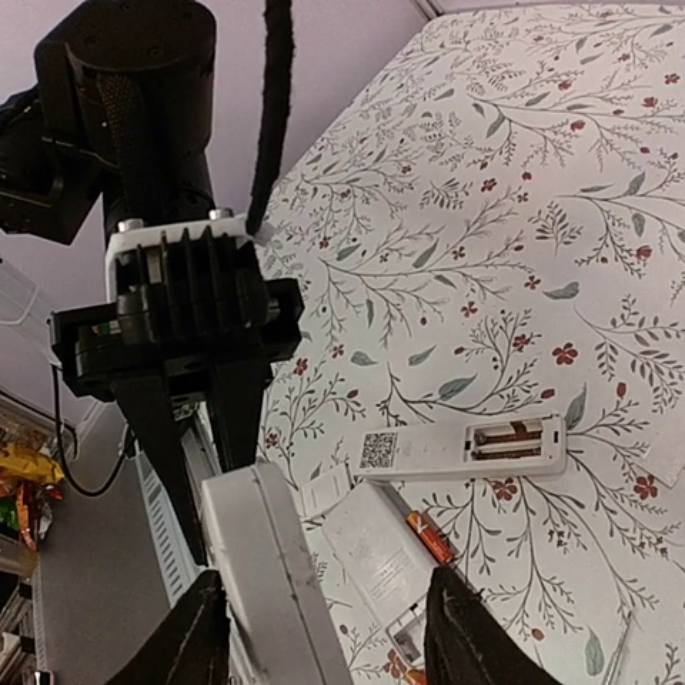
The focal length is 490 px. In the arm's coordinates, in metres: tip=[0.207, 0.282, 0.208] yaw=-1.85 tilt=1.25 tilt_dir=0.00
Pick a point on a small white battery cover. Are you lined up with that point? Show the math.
Small white battery cover: at (680, 428)
Going straight down, the gripper lands at: (325, 589)
Gap right in the image ~ 0.092 m
Gap up in the image ~ 0.079 m
Image right, in the arm's axes = (cos(yaw), sin(yaw)) = (cos(-1.85), sin(-1.85)) = (-0.276, -0.961)
Image up, in the arm's axes = (-sin(yaw), cos(yaw)) = (0.961, -0.276)
Move = gap right * image right + gap up * image up = 0.092 * (-0.276, -0.961) + 0.079 * (0.961, -0.276) = (0.051, -0.110) m
Target = tip + move = (0.207, 0.282) + (0.051, -0.110) = (0.258, 0.172) m
Distance to move = sqrt(0.051**2 + (-0.110)**2) = 0.121 m
Lined up (within 0.02 m)? 0.121 >= 0.02, so no
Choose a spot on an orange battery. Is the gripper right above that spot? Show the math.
Orange battery: at (420, 524)
Going straight down, the gripper lands at: (325, 589)
Gap right in the image ~ -0.079 m, after correcting for the viewing angle (in raw pixels, the point is right of the landing spot)
Gap up in the image ~ 0.079 m
Image right, in the arm's axes = (cos(yaw), sin(yaw)) = (cos(-1.85), sin(-1.85)) = (-0.276, -0.961)
Image up, in the arm's axes = (-sin(yaw), cos(yaw)) = (0.961, -0.276)
Move = gap right * image right + gap up * image up = -0.079 * (-0.276, -0.961) + 0.079 * (0.961, -0.276) = (0.098, 0.054) m
Target = tip + move = (0.207, 0.282) + (0.098, 0.054) = (0.305, 0.336) m
Distance to move = sqrt(0.098**2 + 0.054**2) = 0.112 m
Lined up (within 0.02 m)? 0.112 >= 0.02, so no
